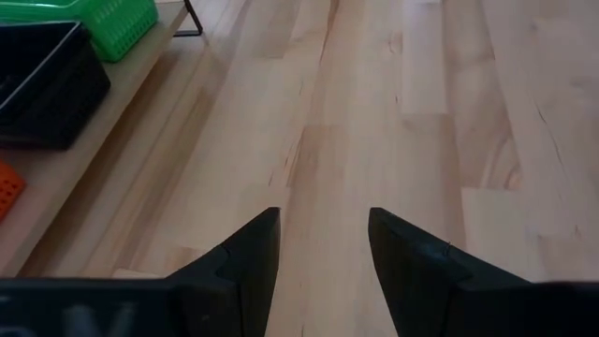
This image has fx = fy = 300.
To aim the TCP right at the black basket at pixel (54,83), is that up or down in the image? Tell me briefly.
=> Looks like up.
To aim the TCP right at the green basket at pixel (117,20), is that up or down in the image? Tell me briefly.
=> Looks like up.
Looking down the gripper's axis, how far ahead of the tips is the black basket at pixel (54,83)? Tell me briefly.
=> It's 16.1 cm.
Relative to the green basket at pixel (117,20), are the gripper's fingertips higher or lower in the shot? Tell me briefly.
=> In the shot, the gripper's fingertips appear lower than the green basket at pixel (117,20).
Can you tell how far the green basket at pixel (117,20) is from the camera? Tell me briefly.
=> Somewhere near 31.2 cm.
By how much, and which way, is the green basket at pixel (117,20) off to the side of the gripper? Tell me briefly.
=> It's 20.3 cm left.
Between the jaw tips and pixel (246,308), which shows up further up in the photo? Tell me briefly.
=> The jaw tips are further up in the photo.
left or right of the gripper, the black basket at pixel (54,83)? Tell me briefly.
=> Hmm, left.
